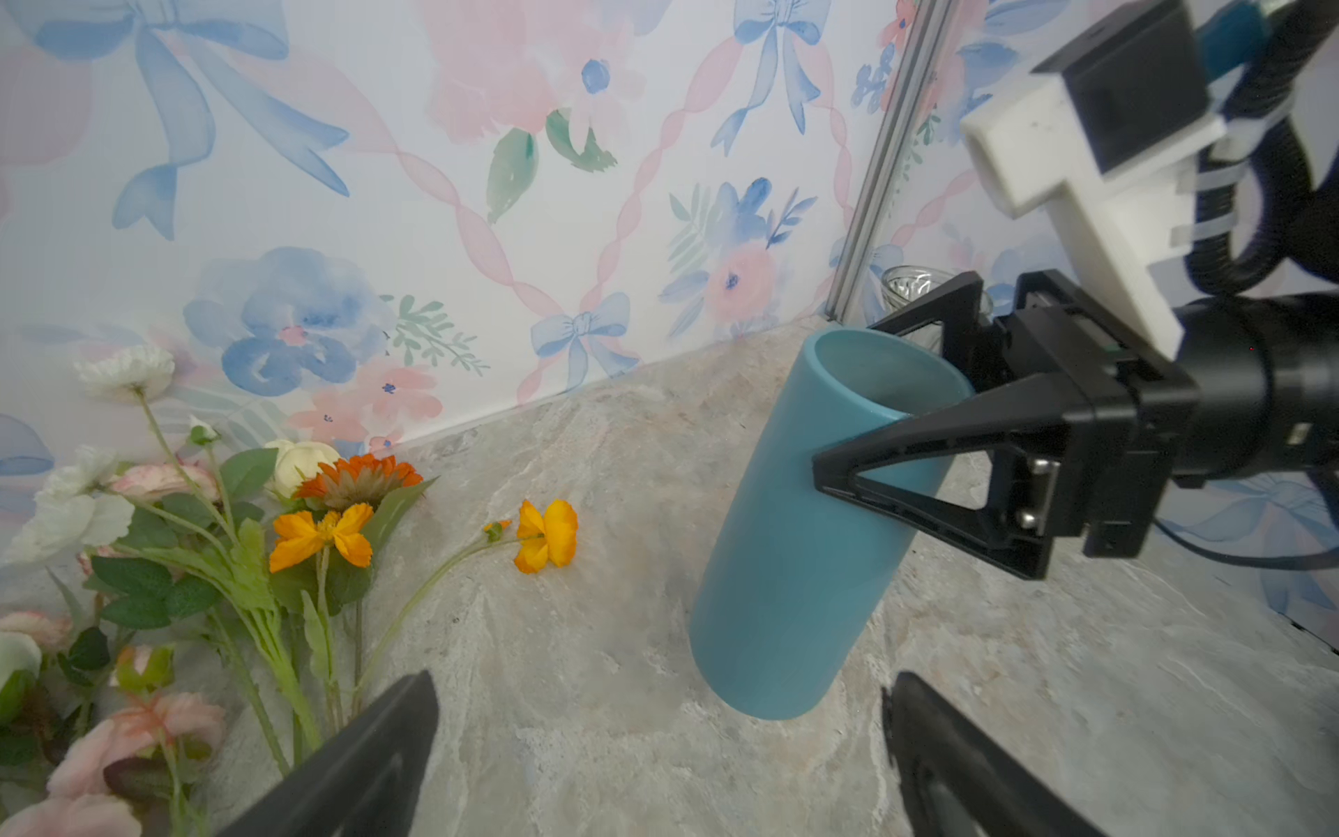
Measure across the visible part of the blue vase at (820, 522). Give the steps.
Actual size ≈ 21.3 cm
Endpoints: (741, 710), (899, 338)
Size in pixels = √((899 − 741)² + (710 − 338)²) = 404 px
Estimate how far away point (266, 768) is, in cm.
32.4
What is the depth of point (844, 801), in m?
0.333
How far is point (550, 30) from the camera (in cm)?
43.0
